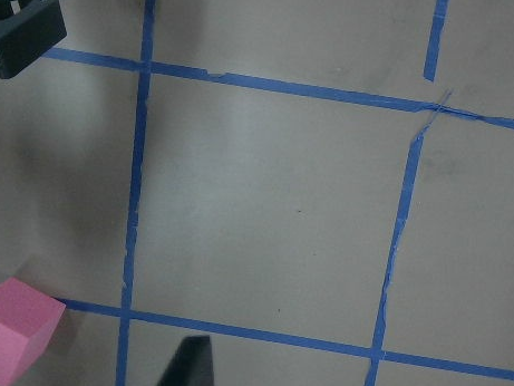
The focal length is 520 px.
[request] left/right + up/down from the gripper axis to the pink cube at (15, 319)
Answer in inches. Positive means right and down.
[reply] -11.3, 4.4
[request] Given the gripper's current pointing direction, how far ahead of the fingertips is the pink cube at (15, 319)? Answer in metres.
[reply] 0.276
